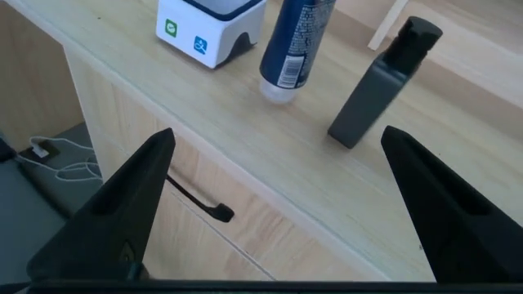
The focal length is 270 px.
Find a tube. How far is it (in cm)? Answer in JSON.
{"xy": [296, 45], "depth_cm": 25.5}
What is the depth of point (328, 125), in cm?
32.2
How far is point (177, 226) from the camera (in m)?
0.47
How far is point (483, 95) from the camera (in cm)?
45.6
